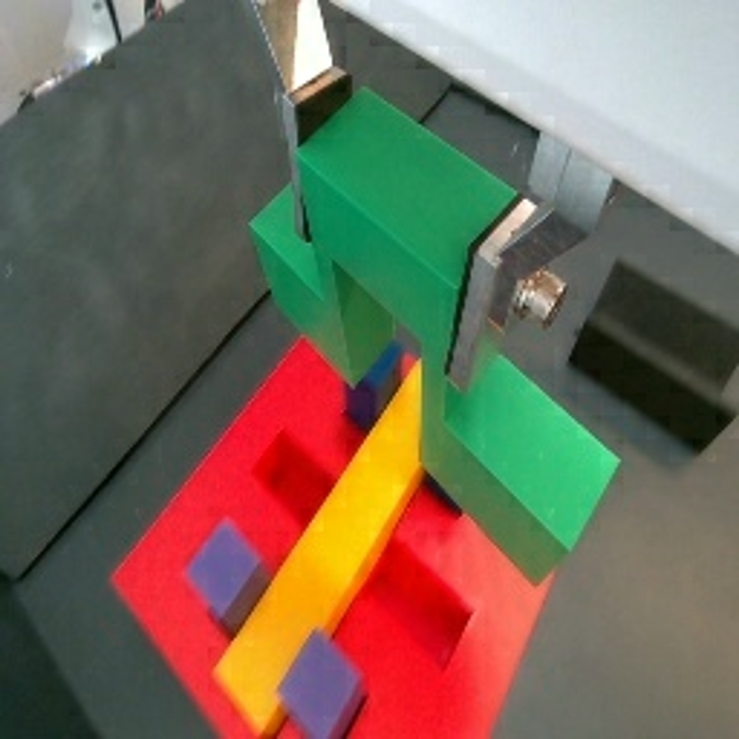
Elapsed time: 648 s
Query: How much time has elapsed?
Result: 648 s
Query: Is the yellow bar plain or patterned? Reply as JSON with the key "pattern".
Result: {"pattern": "plain"}
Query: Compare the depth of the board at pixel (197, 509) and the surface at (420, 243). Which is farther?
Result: Farther: the board at pixel (197, 509)
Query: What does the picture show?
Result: A metal gripper holds a green, angular block above a red base with a yellow bar and purple blocks on it.
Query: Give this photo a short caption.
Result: Gripper holding a green block
